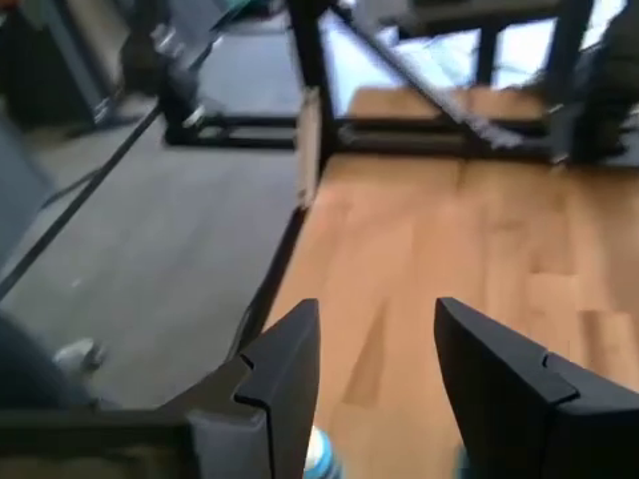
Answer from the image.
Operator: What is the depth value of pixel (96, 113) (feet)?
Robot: 8.4 ft
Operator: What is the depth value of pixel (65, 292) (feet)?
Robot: 5.6 ft
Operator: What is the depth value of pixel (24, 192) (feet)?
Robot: 6.6 ft
